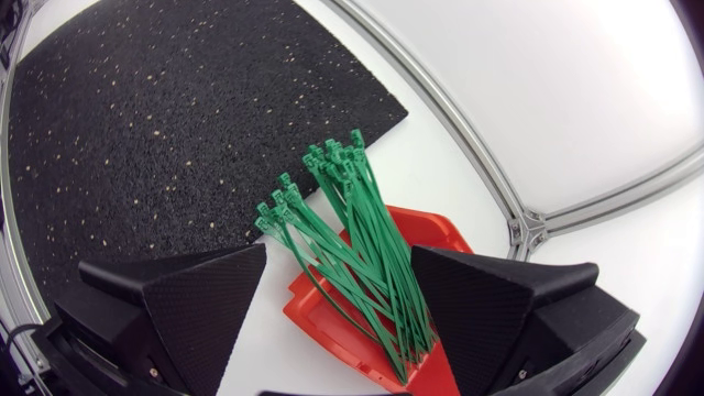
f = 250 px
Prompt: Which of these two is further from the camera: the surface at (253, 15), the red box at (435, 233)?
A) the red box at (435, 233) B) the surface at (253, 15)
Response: B) the surface at (253, 15)

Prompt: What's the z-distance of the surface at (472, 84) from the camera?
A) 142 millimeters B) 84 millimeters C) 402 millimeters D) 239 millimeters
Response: C) 402 millimeters

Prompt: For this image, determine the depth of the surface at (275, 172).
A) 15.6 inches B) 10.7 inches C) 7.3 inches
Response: B) 10.7 inches

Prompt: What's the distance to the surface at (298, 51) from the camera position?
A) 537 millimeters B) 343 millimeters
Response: B) 343 millimeters

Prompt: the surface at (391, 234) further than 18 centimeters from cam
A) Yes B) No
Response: A) Yes

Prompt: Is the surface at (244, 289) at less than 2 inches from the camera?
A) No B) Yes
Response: A) No

